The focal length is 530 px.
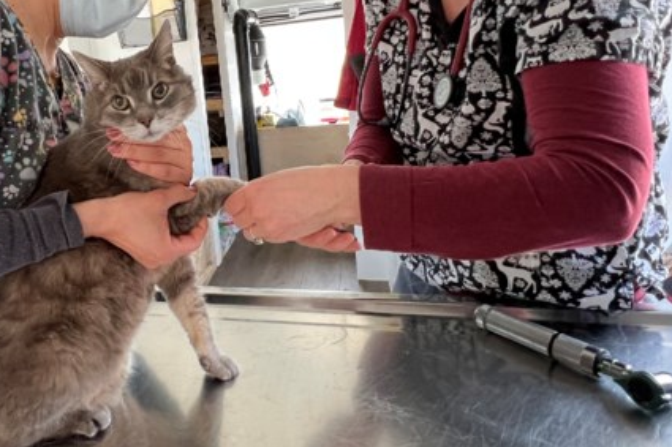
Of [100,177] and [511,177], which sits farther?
[100,177]

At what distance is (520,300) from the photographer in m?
1.24

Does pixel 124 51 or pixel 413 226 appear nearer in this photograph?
pixel 413 226

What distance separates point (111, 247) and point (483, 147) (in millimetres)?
700

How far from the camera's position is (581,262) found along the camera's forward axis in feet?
3.94

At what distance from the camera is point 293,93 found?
568cm

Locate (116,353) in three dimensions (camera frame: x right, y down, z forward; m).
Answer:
(-0.41, 0.25, 0.97)

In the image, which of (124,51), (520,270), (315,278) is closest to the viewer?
(520,270)

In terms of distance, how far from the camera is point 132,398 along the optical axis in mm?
991

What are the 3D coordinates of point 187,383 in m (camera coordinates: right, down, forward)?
(-0.29, 0.30, 1.03)

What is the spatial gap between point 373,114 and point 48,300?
818mm

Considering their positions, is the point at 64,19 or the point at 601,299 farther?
the point at 601,299

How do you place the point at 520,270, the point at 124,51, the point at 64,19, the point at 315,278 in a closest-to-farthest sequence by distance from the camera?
the point at 64,19 < the point at 520,270 < the point at 124,51 < the point at 315,278

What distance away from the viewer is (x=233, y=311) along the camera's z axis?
4.10 feet

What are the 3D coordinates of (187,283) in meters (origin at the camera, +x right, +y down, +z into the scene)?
(-0.32, 0.13, 1.11)

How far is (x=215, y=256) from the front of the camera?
4383 mm

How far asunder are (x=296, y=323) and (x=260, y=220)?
1.22 ft

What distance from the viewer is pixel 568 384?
3.35ft

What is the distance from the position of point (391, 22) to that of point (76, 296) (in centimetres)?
85

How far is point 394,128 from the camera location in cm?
122

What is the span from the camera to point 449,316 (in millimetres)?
1202

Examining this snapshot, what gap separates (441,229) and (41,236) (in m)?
0.58

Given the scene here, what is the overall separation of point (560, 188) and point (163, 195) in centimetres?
60
